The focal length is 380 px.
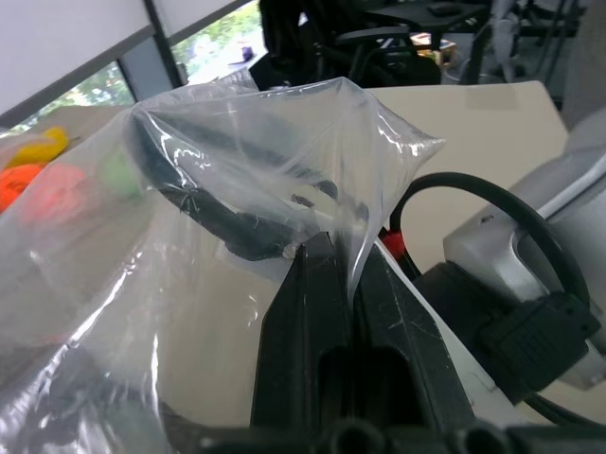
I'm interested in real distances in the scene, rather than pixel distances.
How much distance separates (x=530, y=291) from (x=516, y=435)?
9.0 cm

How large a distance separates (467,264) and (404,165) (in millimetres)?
58

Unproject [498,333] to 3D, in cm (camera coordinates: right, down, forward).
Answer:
(5.8, 3.1, 11.0)

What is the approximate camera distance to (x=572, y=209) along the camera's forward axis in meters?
0.136

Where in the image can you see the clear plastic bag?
(237, 160)

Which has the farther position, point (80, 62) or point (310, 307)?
point (80, 62)

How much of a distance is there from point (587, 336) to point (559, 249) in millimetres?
27

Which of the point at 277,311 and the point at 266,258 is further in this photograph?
the point at 266,258

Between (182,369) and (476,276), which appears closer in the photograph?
(476,276)

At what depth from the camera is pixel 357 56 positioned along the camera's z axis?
1.200 m

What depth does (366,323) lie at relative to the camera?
0.199 feet

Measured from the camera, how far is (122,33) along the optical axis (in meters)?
0.902

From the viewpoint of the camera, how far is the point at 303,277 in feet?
0.218

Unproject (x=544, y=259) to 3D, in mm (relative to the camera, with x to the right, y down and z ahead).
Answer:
(78, 10, 119)

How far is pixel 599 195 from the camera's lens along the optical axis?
0.136 metres

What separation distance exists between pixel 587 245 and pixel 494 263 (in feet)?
0.115

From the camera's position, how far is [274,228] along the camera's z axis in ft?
0.332

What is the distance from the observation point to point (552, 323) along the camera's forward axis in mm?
109
